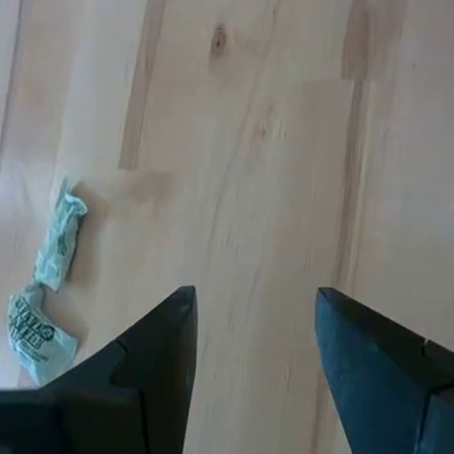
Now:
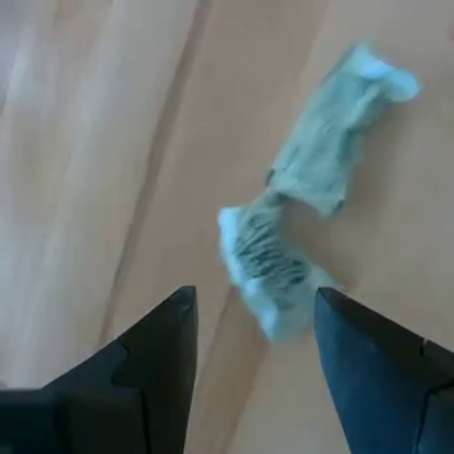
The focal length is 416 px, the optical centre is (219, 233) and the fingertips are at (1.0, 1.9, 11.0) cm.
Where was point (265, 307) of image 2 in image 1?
[28, 360]
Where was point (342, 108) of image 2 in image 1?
[59, 223]
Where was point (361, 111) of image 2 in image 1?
[66, 223]
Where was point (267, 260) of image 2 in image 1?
[23, 327]
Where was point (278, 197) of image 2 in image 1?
[38, 285]
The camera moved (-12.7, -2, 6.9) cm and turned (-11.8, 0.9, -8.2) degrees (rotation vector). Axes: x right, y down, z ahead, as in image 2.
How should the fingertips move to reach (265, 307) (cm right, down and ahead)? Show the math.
Same point in image 1: (28, 360)
Lens distortion: small
Without the rotation = (28, 360) rotated by (11.8, -0.9, 8.2) degrees = (17, 244)
Parallax in x = 17 - 265 = -248 px
Pixels from centre = 17 - 219 = -202 px
Depth = (focal length * move right - pixels from centre * move ahead) / parallax = (416 * (-12.7) - (-202) * 6.9) / (-248) = (-5283.2 - (-1393.8)) / (-248) = -3889.4 / (-248) = 15.7 cm
Right of the camera = (x - centre x) * depth / focal length = (265 - 219) * 15.7 / 416 = 1.7 cm
Down from the camera = (y - centre y) * depth / focal length = (307 - 233) * 15.7 / 416 = 2.8 cm
From the fingertips = (right, down, depth) - fingertips = (1.7, 2.8, 15.7) - (1.0, 1.9, 11.0) = (0.7, 0.9, 4.7) cm
If I closed now, would that point be between the fingertips? no
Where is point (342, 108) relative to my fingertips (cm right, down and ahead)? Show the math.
Same point in image 1: (59, 223)
Lens distortion: small
Without the rotation = (59, 223) rotated by (11.8, -0.9, 8.2) degrees = (56, 111)
Parallax in x = 56 - 342 = -286 px
Pixels from centre = 56 - 219 = -163 px
Depth = (focal length * move right - pixels from centre * move ahead) / parallax = (416 * (-12.7) - (-163) * 6.9) / (-286) = (-5283.2 - (-1124.7)) / (-286) = -4158.5 / (-286) = 14.5 cm
Right of the camera = (x - centre x) * depth / focal length = (342 - 219) * 14.5 / 416 = 4.3 cm
Down from the camera = (y - centre y) * depth / focal length = (108 - 233) * 14.5 / 416 = -4.4 cm
From the fingertips = (right, down, depth) - fingertips = (4.3, -4.4, 14.5) - (1.0, 1.9, 11.0) = (3.3, -6.3, 3.5) cm
If I closed now, would that point be between the fingertips? no
